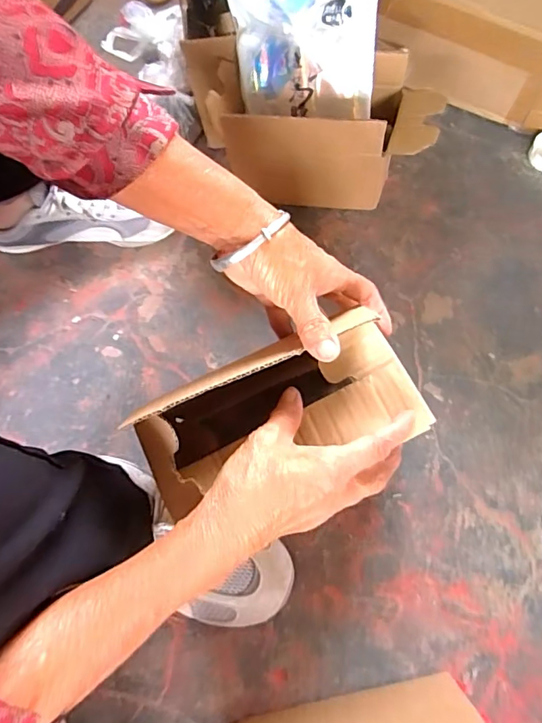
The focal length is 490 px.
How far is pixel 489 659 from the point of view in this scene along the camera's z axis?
479 millimetres

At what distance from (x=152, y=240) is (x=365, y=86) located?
30.8 cm

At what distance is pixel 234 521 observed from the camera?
303 millimetres

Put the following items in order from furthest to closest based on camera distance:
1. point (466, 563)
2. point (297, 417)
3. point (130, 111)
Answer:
point (466, 563) → point (297, 417) → point (130, 111)

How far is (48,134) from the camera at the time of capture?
9.86 inches

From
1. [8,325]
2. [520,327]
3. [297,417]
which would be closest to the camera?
[297,417]

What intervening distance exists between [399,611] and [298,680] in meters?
0.113

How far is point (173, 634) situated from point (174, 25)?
68.4 centimetres

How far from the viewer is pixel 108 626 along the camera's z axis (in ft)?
0.923

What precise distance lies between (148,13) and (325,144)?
12.15 inches

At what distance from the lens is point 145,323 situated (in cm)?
58.8

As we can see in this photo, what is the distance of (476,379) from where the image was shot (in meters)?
0.537

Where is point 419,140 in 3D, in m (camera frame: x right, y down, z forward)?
(0.155, -0.232, 0.476)

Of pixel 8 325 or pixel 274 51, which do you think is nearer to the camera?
pixel 274 51

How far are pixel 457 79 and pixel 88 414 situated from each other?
61.6cm

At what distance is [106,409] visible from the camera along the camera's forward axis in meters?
0.568

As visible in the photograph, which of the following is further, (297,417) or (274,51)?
(274,51)

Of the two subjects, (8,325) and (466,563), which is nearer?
(466,563)

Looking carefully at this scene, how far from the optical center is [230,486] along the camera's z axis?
31.1 cm

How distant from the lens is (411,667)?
1.576 feet

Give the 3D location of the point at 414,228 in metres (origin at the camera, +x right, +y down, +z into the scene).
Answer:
(0.183, -0.171, 0.593)

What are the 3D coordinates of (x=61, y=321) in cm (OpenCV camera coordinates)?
(-25.3, -5.2, 60.0)

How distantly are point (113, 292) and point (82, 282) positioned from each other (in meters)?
0.044
